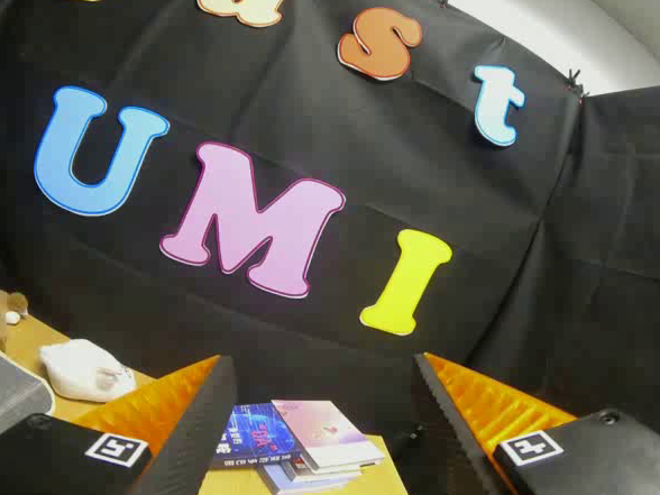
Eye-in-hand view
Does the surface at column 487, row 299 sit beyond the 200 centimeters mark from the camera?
no

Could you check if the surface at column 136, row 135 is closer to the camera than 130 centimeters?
yes

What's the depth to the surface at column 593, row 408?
64 centimeters

